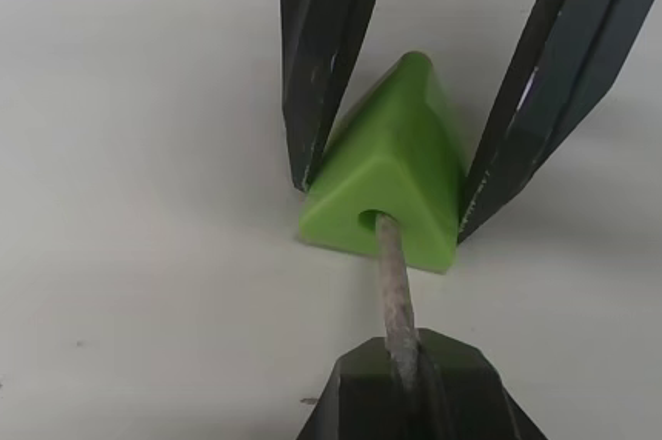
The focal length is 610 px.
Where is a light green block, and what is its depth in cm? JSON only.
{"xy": [394, 160], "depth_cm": 10.6}
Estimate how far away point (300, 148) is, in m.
0.114
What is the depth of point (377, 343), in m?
0.089
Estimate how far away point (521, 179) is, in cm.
10.9
